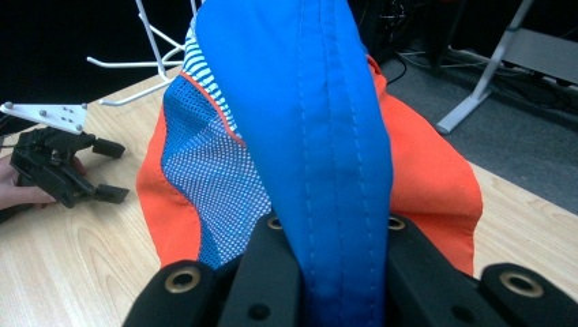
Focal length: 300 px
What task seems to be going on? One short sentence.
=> A gripper seems to be handling a colorful fabric item above a table.
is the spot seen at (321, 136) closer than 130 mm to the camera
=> yes
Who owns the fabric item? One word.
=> Unknown
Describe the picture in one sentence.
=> A blue and orange fabric item with a mesh panel is between the dark fingers of a gripper over a light wood table, with another black gripper and a white rack to the left.
